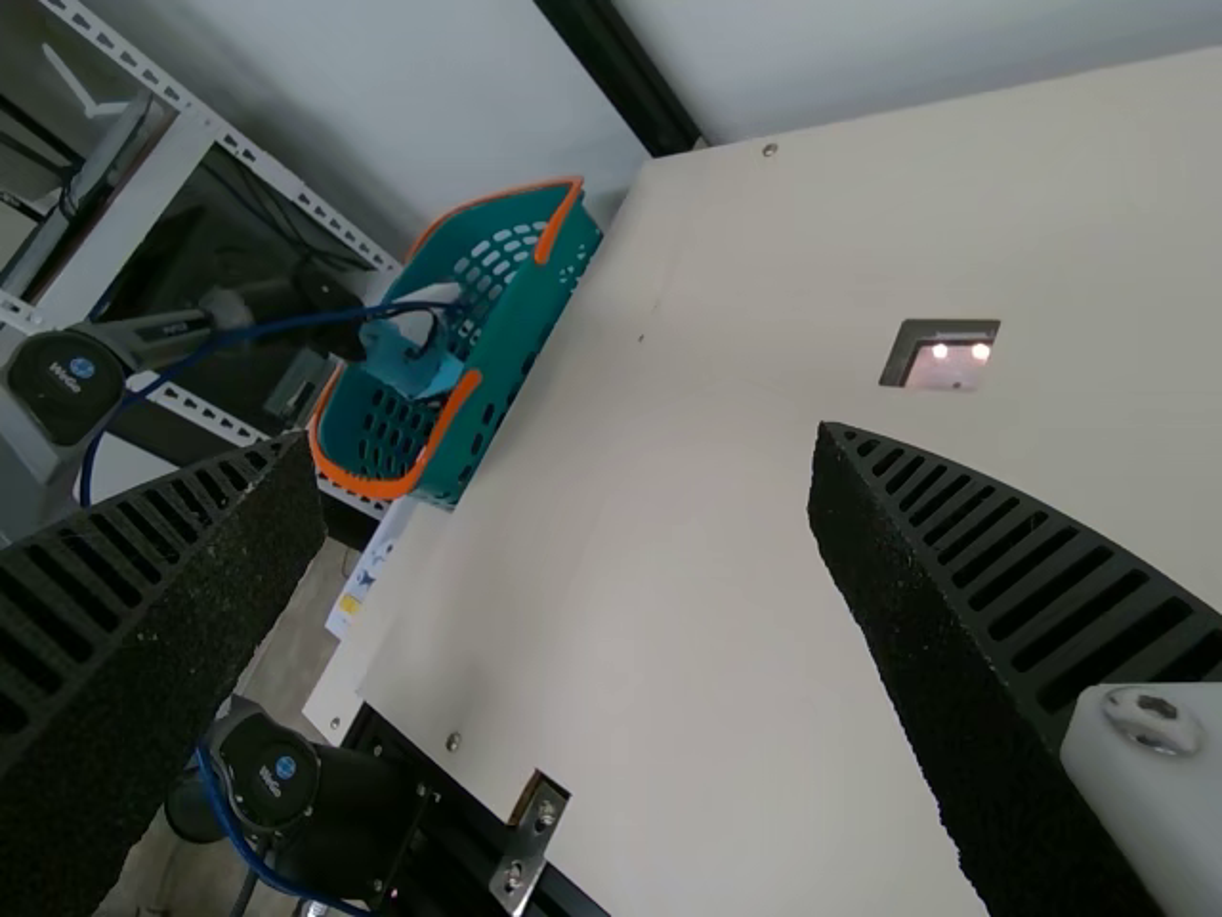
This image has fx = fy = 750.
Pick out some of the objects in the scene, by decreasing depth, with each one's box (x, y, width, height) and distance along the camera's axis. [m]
1. metal bracket: [128, 373, 260, 147]; 1.114 m
2. white perforated metal rack: [0, 0, 401, 518]; 1.065 m
3. metal bracket: [0, 290, 48, 46]; 0.980 m
4. teal plastic basket: [309, 178, 292, 328]; 0.943 m
5. metal bracket: [489, 772, 80, 145]; 0.482 m

